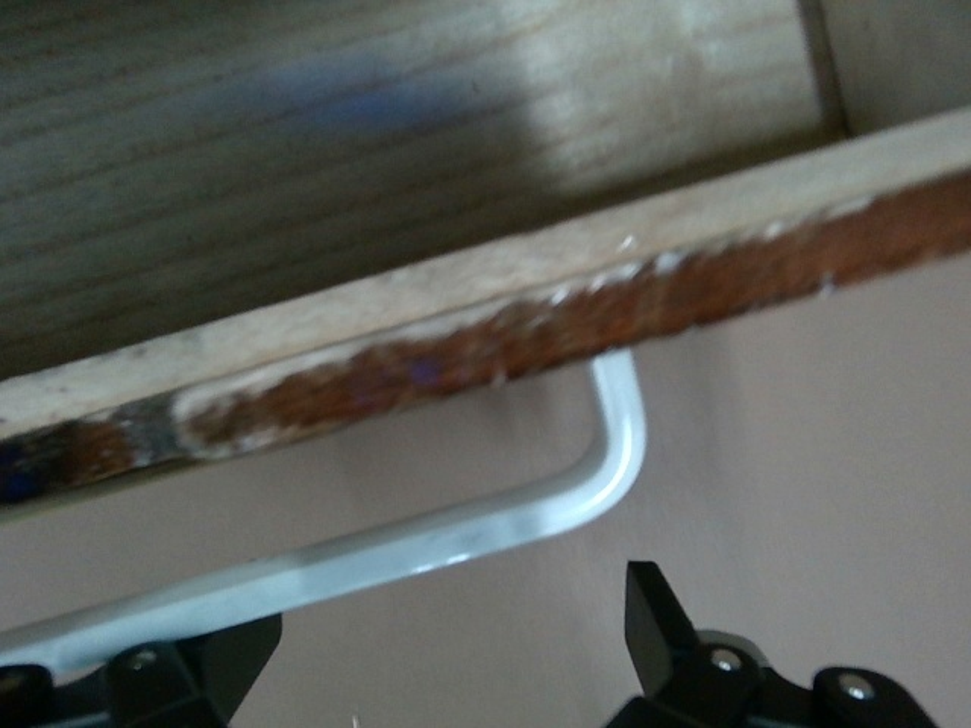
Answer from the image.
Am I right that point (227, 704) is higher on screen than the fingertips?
no
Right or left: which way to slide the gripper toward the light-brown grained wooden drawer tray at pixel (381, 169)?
left
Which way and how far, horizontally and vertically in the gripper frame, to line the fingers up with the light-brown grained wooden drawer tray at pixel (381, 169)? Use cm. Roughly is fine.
left 3 centimeters and up 14 centimeters
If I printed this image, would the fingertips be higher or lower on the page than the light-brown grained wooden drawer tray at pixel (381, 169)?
lower
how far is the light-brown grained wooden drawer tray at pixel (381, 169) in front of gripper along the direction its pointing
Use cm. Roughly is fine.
8 centimeters
